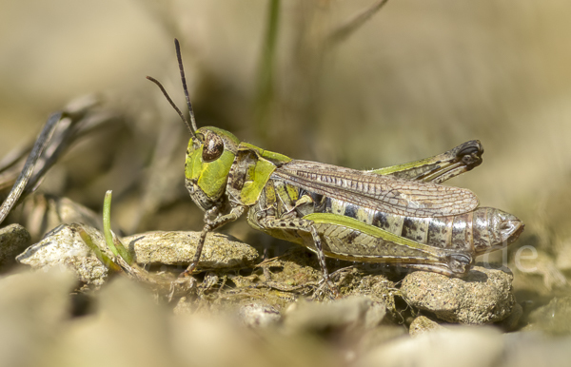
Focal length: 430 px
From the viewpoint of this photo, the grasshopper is 27 millimeters away.
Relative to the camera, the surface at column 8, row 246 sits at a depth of 21 millimeters.
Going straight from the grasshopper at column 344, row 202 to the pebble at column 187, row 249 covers 10 millimeters.
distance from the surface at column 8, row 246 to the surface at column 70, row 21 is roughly 13 millimeters
